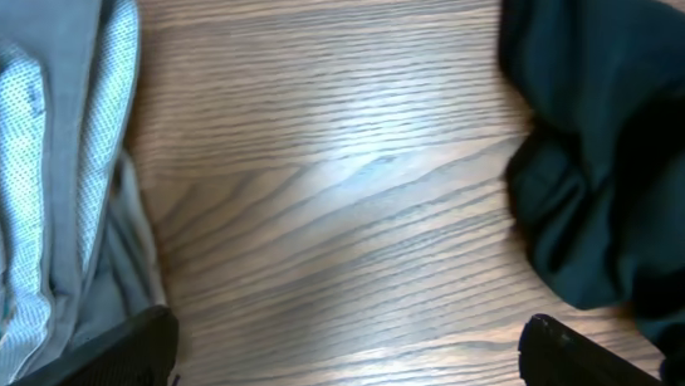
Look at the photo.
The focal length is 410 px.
Question: Estimate depth: the grey fabric located at x=35, y=146. Give it in inches.
Answer: Roughly 5.9 inches.

Question: I need to know which of pixel x=336, y=193 and pixel x=116, y=111 is farther from the camera.
Answer: Pixel x=336, y=193.

Question: Pixel x=631, y=49 is how far from the camera? Give it in inches.
Answer: Roughly 8.5 inches.

Question: Depth estimate for the black garment located at x=629, y=146, please. Give it in inches.
Answer: Roughly 8.4 inches.

Question: Give an estimate of the distance between the black garment located at x=629, y=146 and the grey fabric located at x=35, y=146. Give it in inches.
Answer: Roughly 10.8 inches.

Question: What's the depth to pixel x=554, y=123? Give it in inches.
Answer: Roughly 8.8 inches.

Question: If I'm looking through this camera, how far away is pixel x=684, y=345? Give it in inches.
Answer: Roughly 8.5 inches.

Question: Say the depth of pixel x=176, y=99. Give it in inches.
Answer: Roughly 9.3 inches.

